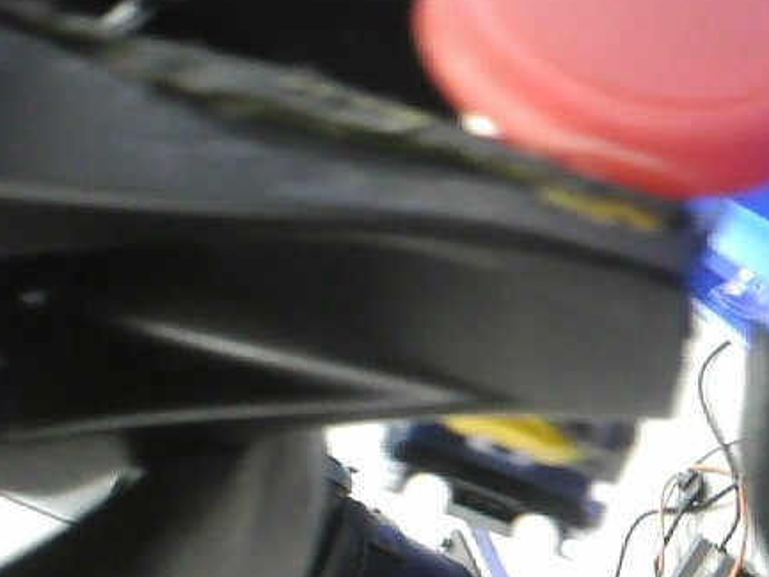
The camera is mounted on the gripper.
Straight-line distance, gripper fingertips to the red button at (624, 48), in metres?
Approx. 0.06 metres

